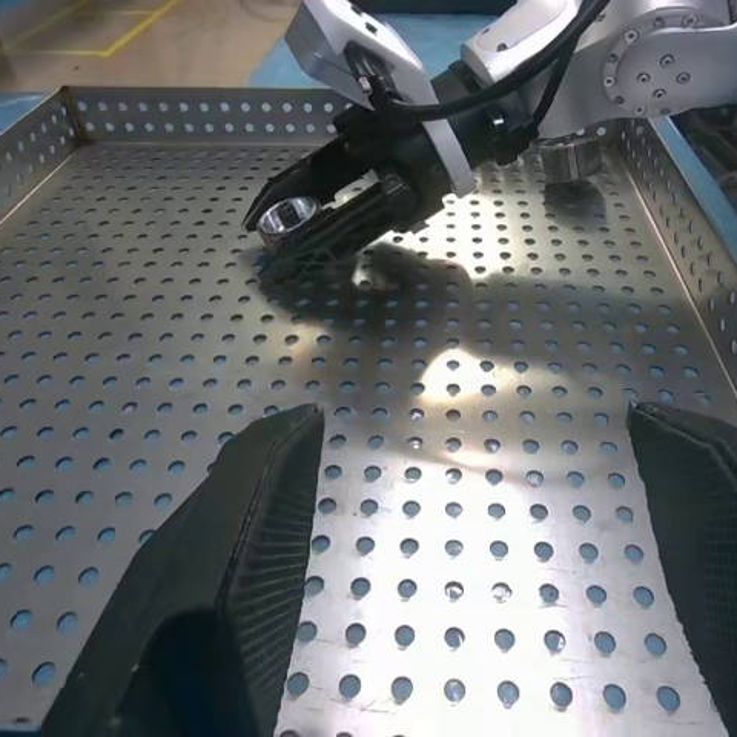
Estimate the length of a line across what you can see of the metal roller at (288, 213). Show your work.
Real size ≈ 3.2 cm
Edges: (261, 237), (308, 197)
Apparent size = √((308 − 261)² + (237 − 197)²) = 62 px
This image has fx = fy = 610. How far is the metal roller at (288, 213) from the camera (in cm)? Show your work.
Depth = focal length × real size / apparent size = 610 × 3.2 / 62 = 31.5 cm
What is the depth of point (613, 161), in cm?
41.4
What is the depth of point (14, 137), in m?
0.373
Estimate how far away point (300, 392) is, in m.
0.254
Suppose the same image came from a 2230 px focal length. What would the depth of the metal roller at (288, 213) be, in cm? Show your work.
Depth = focal length × real size / apparent size = 2230 × 3.2 / 62 = 115.1 cm
